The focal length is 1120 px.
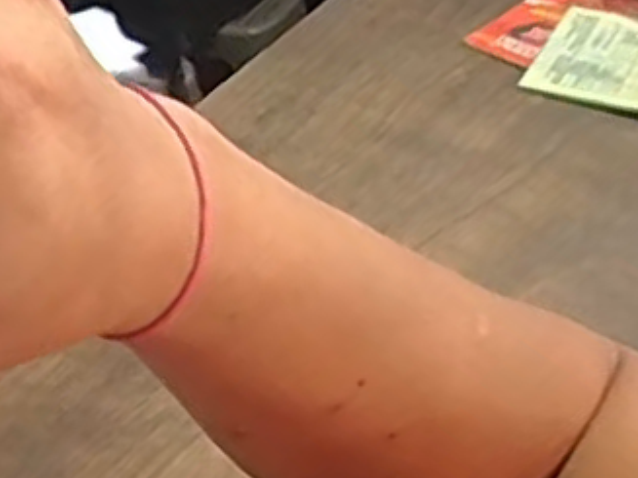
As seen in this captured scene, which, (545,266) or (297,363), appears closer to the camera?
(297,363)

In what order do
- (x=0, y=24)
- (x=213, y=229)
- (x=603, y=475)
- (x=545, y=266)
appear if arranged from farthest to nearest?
(x=545, y=266) → (x=603, y=475) → (x=213, y=229) → (x=0, y=24)

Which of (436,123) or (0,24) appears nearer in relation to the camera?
(0,24)

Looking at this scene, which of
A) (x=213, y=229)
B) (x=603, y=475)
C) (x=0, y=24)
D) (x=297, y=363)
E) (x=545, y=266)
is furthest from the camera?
(x=545, y=266)

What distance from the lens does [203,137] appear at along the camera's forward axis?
0.26 meters

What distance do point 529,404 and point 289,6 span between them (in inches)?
72.32

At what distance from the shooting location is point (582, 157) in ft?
2.12

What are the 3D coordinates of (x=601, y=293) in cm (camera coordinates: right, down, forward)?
(13.6, 2.7, 56.2)

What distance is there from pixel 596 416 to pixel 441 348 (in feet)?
0.22

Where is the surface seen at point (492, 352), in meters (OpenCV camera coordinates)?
(0.052, 0.035, 0.347)

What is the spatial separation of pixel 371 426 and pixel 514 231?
29.0cm

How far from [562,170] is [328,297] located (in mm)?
382

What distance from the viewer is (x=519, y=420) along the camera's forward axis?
1.139ft

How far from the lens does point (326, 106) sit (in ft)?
2.21

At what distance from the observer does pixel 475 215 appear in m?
0.60

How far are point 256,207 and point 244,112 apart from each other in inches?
16.92

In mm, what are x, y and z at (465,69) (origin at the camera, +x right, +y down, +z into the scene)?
(88, -104, 711)

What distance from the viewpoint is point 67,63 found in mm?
183

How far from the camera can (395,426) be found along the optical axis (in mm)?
325

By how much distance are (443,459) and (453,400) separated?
19 millimetres

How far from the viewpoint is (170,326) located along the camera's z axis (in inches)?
9.62

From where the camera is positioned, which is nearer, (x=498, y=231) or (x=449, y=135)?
(x=498, y=231)

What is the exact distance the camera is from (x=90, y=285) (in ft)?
0.66
